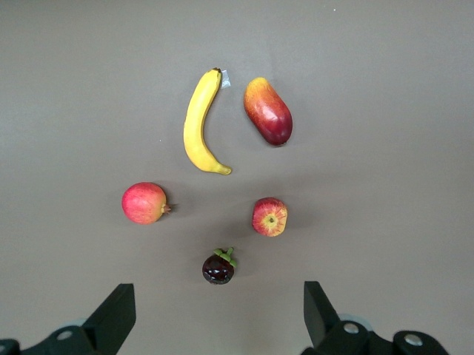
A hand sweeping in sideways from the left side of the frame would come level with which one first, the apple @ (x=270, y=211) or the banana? The banana
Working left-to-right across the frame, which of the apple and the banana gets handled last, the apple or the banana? The apple
